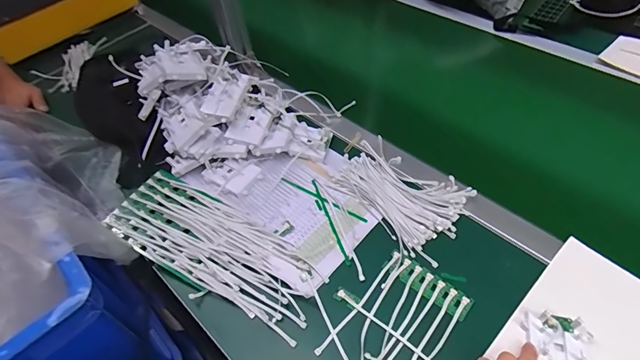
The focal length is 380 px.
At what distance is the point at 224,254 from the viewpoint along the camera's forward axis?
49.6 cm

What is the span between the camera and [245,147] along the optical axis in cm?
59.9

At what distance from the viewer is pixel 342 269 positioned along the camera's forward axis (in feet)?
1.616

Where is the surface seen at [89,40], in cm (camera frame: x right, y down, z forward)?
(-50.0, -30.3, 82.6)

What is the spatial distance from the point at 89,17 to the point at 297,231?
721 millimetres

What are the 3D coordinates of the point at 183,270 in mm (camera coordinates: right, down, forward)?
(-176, 116, 492)

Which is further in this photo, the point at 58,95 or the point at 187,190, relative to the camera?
the point at 58,95

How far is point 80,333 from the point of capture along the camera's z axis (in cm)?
40.2

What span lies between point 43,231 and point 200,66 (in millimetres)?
330

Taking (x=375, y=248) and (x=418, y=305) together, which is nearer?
(x=418, y=305)

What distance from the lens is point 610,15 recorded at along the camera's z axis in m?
0.774

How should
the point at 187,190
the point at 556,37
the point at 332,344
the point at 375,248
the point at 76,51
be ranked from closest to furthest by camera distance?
the point at 332,344 → the point at 375,248 → the point at 187,190 → the point at 556,37 → the point at 76,51

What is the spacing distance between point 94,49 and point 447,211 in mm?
813

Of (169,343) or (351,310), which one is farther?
(169,343)

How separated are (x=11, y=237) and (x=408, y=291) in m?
0.451

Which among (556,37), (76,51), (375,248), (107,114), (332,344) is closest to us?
(332,344)

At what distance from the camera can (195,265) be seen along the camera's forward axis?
0.494 meters

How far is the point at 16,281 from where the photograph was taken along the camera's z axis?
1.290 ft

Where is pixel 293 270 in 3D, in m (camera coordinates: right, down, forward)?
(-0.035, 0.117, 0.494)

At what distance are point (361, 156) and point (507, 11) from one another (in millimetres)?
507

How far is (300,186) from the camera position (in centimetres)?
58.0

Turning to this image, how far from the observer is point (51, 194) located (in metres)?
0.450

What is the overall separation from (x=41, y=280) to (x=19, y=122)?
31.0cm
